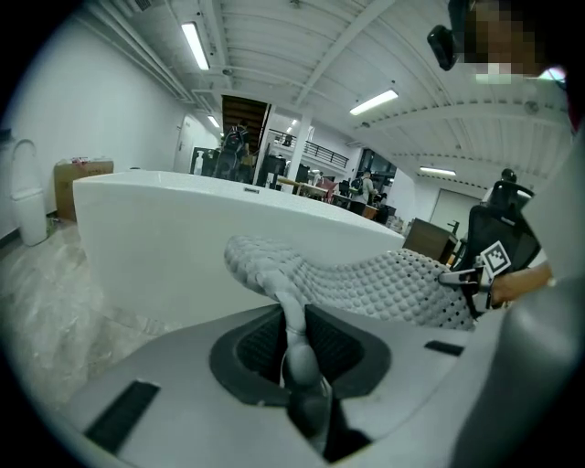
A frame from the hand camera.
In this photo, of the point at (396, 157) and the point at (230, 152), the more distant one is the point at (396, 157).
Of the two, the point at (370, 231) and the point at (357, 203), the farther is the point at (357, 203).
The point at (374, 147) appears at a camera distance of 356 centimetres.
Measured from the camera, the point at (331, 194) is 403 centimetres away.
A string stretched from the point at (230, 152) to the point at (331, 194) would measure 298 centimetres.
Along the camera's viewing axis, the point at (319, 111) is 289 centimetres out.
As the crow flies, the point at (319, 111) to the point at (374, 147) is 204 centimetres.
As the crow flies, the point at (396, 157) to the point at (357, 203) is 270 centimetres.
